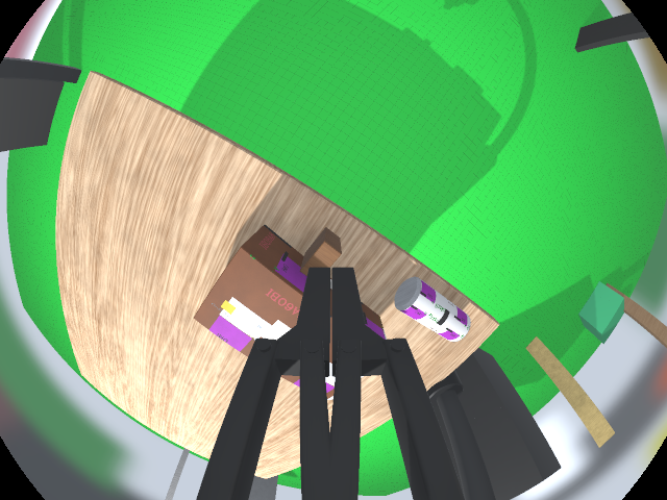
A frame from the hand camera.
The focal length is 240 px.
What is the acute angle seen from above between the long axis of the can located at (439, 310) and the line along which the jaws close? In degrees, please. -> About 35 degrees
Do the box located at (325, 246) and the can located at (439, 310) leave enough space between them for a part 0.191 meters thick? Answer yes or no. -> No
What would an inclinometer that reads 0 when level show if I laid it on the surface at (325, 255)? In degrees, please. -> About 0 degrees
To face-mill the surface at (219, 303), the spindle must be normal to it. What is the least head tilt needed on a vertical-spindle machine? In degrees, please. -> About 0 degrees
